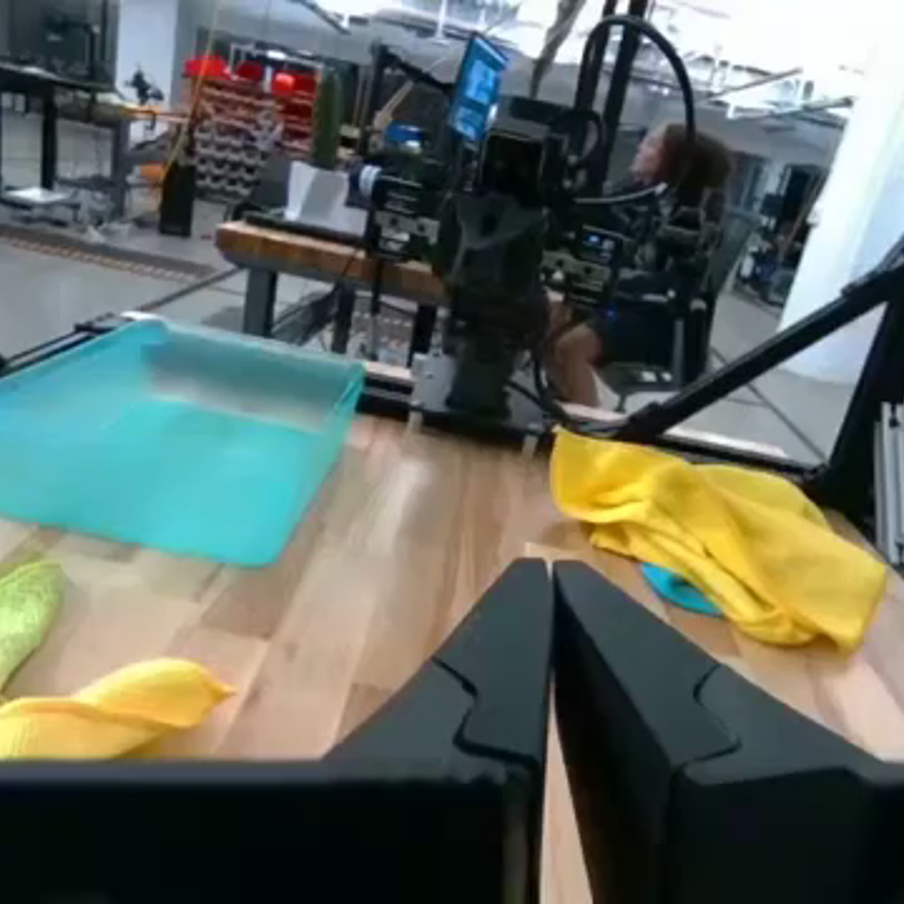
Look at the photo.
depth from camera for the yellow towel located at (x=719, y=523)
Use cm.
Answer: 58 cm
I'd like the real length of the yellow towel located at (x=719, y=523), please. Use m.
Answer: 0.26 m
